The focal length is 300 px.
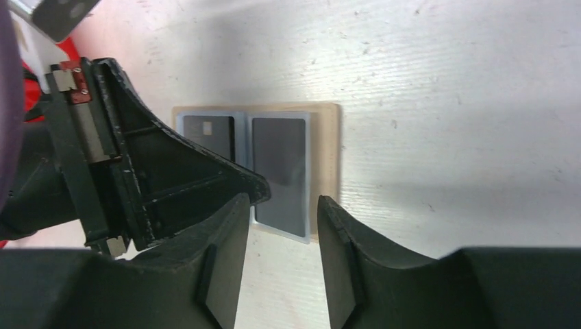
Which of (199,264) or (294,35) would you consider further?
(294,35)

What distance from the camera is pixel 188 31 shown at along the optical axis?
257 mm

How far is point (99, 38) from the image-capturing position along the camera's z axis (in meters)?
0.309

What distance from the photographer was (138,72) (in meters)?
0.292

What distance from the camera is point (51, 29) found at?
0.499ft

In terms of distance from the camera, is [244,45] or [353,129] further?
[244,45]

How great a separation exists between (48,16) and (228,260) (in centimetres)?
15.2

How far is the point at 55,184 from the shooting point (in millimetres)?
143

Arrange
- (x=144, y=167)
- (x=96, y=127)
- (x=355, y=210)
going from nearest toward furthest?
(x=96, y=127)
(x=144, y=167)
(x=355, y=210)

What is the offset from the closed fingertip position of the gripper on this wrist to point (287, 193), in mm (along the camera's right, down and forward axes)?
(2, 4, 77)

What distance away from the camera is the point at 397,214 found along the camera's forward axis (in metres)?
0.203

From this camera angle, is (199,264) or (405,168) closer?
(199,264)

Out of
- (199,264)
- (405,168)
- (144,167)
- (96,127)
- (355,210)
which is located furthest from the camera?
(355,210)

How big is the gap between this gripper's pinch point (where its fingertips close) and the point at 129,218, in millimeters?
80

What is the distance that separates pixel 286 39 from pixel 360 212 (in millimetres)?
137

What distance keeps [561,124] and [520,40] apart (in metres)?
0.050

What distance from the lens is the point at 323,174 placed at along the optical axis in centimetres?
22.2

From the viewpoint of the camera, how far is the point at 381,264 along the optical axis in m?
0.062

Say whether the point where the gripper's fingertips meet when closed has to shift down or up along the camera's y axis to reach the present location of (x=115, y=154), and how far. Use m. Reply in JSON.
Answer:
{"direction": "up", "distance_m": 0.023}

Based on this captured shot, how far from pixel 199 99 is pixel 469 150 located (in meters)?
0.213

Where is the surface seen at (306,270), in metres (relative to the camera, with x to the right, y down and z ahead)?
(0.015, 0.087, 0.243)

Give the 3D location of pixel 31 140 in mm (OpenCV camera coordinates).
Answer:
(-123, -11, 141)

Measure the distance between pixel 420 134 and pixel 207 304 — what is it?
165 mm

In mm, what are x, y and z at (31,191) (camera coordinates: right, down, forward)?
(-122, 13, 139)

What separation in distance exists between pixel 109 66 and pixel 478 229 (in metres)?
0.228

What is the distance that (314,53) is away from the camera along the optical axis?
0.210 m

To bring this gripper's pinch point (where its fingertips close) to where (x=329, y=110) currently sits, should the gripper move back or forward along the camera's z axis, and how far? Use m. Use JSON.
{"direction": "forward", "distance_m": 0.062}
